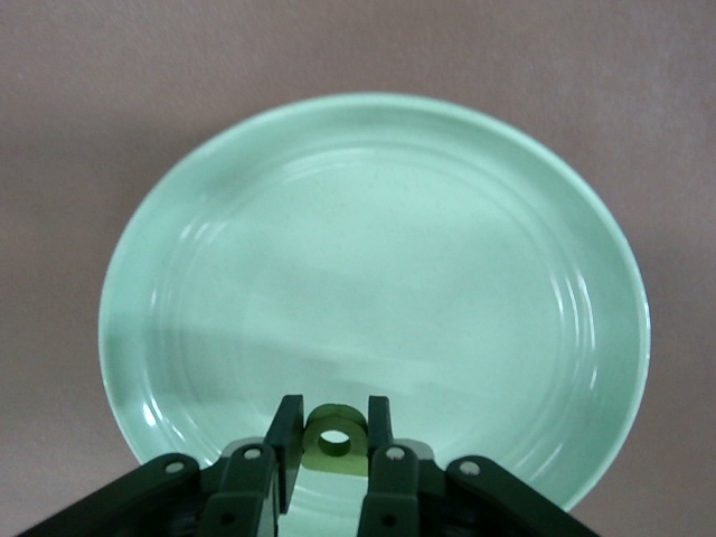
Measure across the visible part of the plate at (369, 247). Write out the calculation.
Real span ≈ 18.2 cm
Edges: (111, 261), (649, 321)
Span in the image = √((649 − 111)² + (321 − 261)²) = 541 px
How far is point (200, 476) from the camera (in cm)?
11.3
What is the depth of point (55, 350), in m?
0.190
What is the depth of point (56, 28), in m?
0.148
